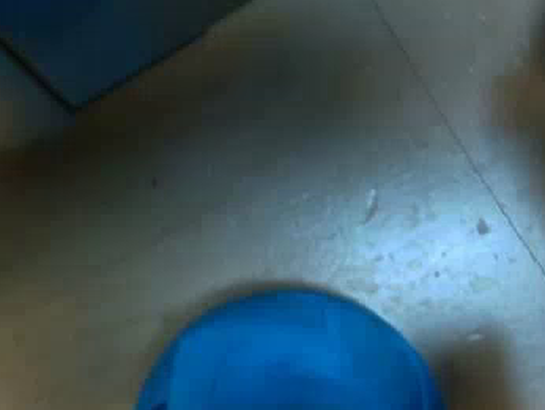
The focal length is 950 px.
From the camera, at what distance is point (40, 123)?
0.137 meters

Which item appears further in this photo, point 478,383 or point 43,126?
point 478,383

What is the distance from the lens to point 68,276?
15.7 centimetres

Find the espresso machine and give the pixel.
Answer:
(82, 0)

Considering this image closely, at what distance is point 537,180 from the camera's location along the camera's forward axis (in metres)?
0.160

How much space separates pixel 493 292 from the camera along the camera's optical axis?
16.0cm

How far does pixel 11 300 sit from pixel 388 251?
0.062m

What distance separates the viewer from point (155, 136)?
158 millimetres

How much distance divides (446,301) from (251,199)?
37 millimetres

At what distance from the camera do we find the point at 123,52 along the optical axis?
13.3cm

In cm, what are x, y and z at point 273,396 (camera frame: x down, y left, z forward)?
(2.5, 0.0, 12.5)

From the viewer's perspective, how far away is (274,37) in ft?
0.520

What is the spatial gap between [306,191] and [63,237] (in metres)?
0.040

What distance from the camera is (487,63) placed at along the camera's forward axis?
16.0cm

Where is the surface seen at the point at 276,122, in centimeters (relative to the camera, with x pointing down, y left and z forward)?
(-1.4, -0.1, 15.8)

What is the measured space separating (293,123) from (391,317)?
36mm

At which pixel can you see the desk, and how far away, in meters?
(462, 237), 0.160 meters
